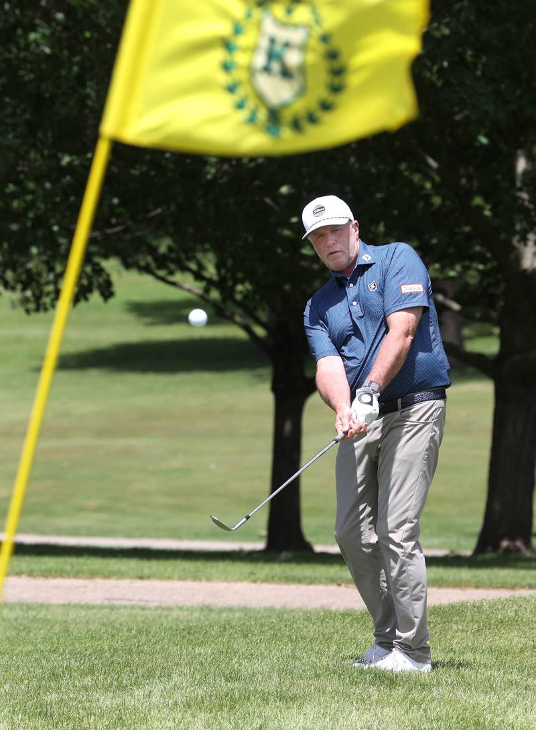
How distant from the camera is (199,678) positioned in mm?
11375

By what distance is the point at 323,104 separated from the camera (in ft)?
29.1

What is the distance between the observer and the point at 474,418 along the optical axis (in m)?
72.4

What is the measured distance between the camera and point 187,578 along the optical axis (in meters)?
24.0

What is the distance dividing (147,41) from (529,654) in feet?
16.7

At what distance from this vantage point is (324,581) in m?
23.3

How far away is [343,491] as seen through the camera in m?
12.1

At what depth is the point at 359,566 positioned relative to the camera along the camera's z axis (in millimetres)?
12094

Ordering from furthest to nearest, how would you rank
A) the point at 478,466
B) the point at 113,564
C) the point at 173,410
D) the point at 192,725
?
the point at 173,410
the point at 478,466
the point at 113,564
the point at 192,725

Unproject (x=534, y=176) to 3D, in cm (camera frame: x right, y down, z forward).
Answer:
(272, -193, 2547)

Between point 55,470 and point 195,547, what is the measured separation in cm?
2197

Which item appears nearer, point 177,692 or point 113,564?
point 177,692

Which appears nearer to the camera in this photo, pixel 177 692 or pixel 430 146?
pixel 177 692

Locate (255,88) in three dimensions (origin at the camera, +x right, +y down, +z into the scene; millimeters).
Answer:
(-44, -989, 8914)

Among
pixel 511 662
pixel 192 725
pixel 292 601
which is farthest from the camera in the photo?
pixel 292 601

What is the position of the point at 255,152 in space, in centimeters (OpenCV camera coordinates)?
(-4, -74, 872)

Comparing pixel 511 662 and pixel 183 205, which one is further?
pixel 183 205

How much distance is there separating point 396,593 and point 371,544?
1.72 ft

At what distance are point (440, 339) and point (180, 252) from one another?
20.0m

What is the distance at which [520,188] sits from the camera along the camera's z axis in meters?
26.2

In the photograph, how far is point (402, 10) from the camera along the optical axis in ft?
28.8

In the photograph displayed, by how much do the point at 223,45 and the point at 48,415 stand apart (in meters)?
69.3

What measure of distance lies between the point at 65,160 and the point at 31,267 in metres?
3.80
